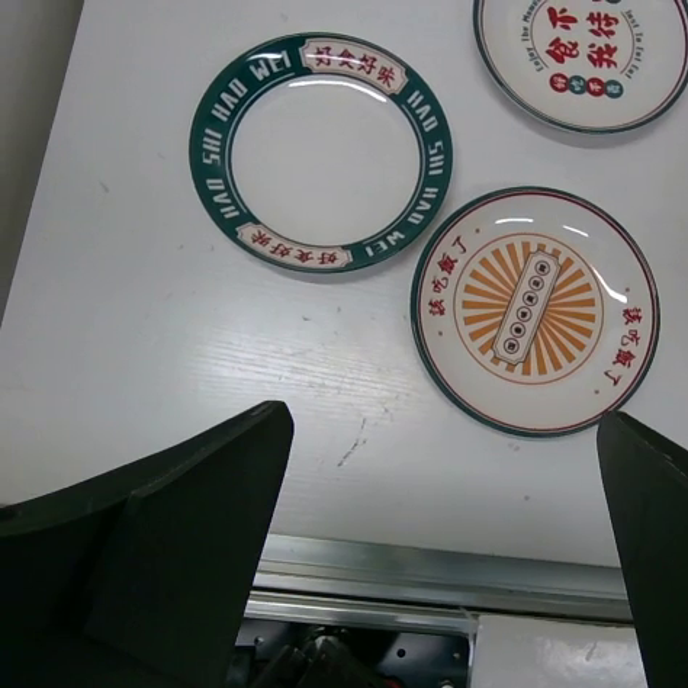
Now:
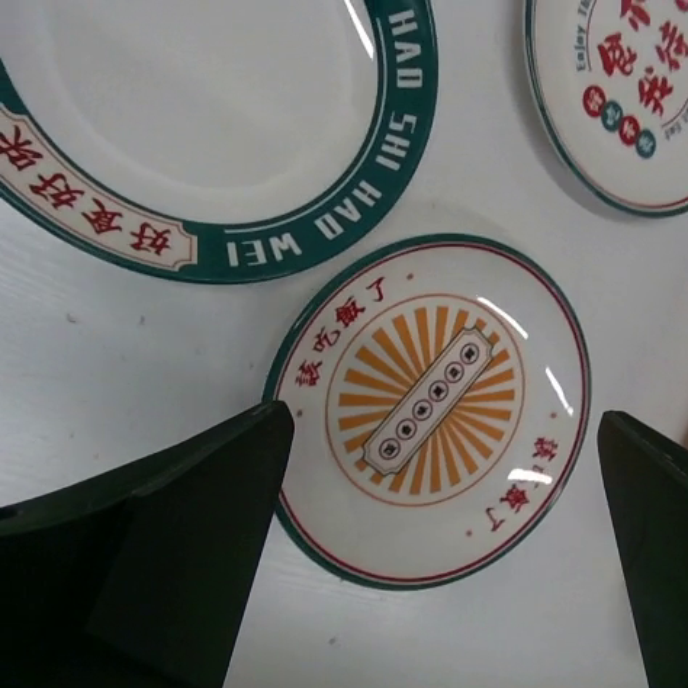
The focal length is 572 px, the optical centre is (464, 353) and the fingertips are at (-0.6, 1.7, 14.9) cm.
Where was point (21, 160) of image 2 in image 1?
[263, 242]
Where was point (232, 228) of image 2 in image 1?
[367, 240]
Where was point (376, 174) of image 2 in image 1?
[431, 181]
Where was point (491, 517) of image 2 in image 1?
[610, 376]
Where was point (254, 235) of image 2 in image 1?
[379, 239]
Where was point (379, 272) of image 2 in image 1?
[455, 233]
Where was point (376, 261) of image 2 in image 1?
[449, 227]
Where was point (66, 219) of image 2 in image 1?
[287, 260]
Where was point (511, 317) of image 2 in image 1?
[562, 234]
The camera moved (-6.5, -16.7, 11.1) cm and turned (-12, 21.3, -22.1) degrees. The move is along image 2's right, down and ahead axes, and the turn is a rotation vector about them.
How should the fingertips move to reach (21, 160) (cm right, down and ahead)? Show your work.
In image 1: (263, 242)
Lens distortion: small
Without the rotation = (263, 242) rotated by (12, -21.3, 22.1) degrees = (54, -73)
Shift in y = -73 − 160 = -233 px
Pixels from centre = -73 − 353 = -426 px
Depth = (focal length × move down − pixels from centre × move ahead) / shift = (572 × (-16.7) − (-426) × 11.1) / (-233) = (-9552.4 − (-4728.6)) / (-233) = -4823.8 / (-233) = 20.7 cm
Right of the camera ≈ -16.3 cm
Down from the camera ≈ -7.1 cm
Offset = (right, down, depth) − fingertips = (-16.3, -7.1, 20.7) − (-0.6, 1.7, 14.9) = (-15.7, -8.8, 5.8) cm
Between the fingers? no
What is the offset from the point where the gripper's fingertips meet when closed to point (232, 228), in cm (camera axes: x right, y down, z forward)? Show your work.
In image 1: (367, 240)
Lens distortion: small
Without the rotation = (367, 240) rotated by (12, -21.3, 22.1) degrees = (200, 3)
Shift in y = 3 − 228 = -225 px
Pixels from centre = 3 − 353 = -350 px
Depth = (focal length × move down − pixels from centre × move ahead) / shift = (572 × (-16.7) − (-350) × 11.1) / (-225) = (-9552.4 − (-3885)) / (-225) = -5667.4 / (-225) = 25.2 cm
Right of the camera = (x − centre x) × depth / focal length = (232 − 464) × 25.2 / 572 = -10.2 cm
Down from the camera = (y − centre y) × depth / focal length = (228 − 353) × 25.2 / 572 = -5.5 cm
Offset = (right, down, depth) − fingertips = (-10.2, -5.5, 25.2) − (-0.6, 1.7, 14.9) = (-9.6, -7.2, 10.3) cm
Between the fingers? no
